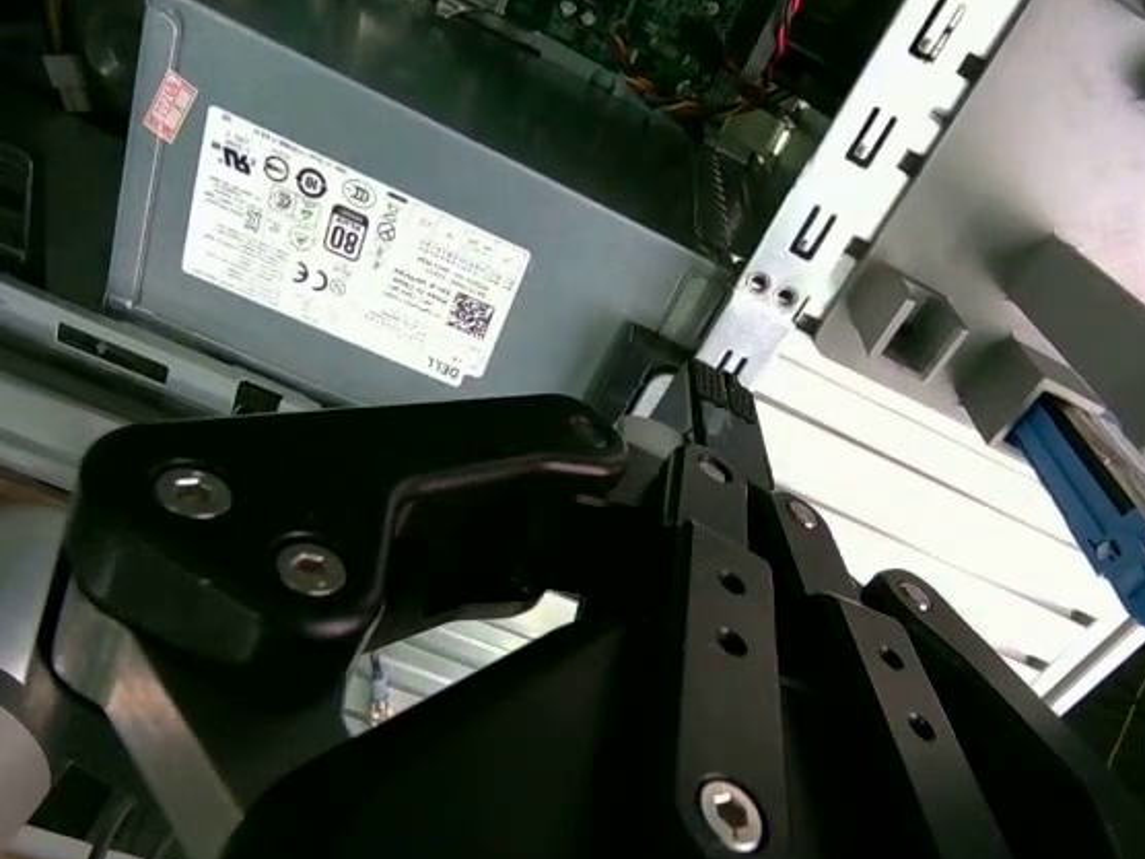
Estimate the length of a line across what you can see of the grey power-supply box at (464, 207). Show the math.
Actual size: about 13.4 cm
Edge pixels: (127, 161), (694, 239)
Size in pixels = sqrt((694 - 127)^2 + (239 - 161)^2) = 572 px
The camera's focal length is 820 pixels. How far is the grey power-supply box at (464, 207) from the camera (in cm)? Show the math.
Depth = focal length * actual size / size in pixels = 820 * 13.4 / 572 = 19.2 cm
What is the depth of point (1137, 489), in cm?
29.0
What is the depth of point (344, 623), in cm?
6.9
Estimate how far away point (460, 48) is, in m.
0.250
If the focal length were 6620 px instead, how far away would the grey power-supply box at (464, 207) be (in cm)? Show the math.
Depth = focal length * actual size / size in pixels = 6620 * 13.4 / 572 = 155.1 cm
